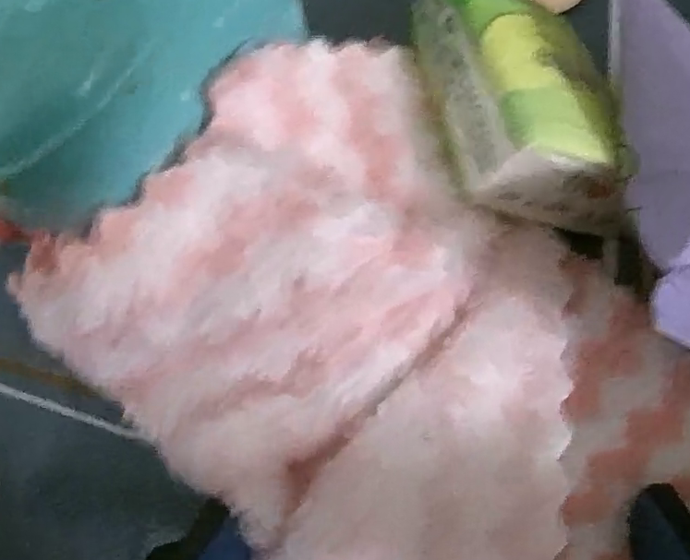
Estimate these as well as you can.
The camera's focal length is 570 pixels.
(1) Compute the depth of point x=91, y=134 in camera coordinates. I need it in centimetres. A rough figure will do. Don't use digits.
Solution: Seven centimetres.
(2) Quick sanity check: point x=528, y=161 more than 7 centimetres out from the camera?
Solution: Yes.
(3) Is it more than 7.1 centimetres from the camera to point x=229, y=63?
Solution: Yes.
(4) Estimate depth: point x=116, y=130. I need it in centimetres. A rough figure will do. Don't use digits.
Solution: Seven centimetres.
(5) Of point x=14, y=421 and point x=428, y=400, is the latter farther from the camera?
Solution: No.
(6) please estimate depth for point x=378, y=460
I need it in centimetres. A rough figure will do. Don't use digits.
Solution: Nine centimetres.
